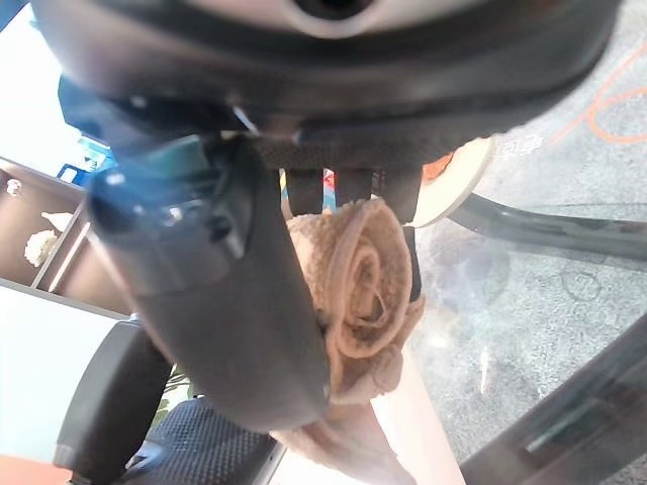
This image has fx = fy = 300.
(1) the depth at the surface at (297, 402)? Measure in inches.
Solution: 2.8
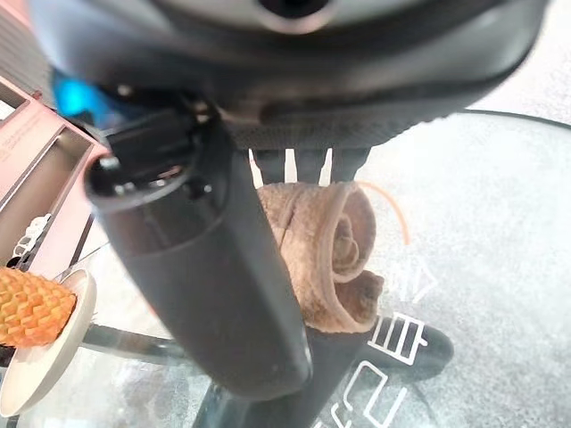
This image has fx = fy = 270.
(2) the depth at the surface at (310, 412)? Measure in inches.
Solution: 4.9
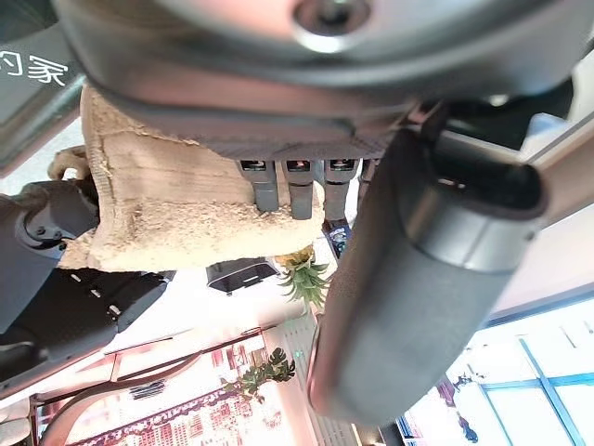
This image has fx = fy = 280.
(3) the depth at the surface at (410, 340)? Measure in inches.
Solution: 2.5
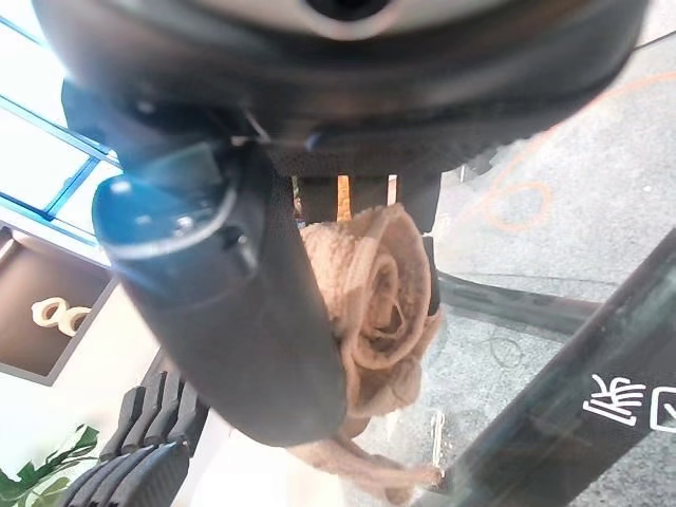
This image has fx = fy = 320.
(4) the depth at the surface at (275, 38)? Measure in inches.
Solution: 1.6
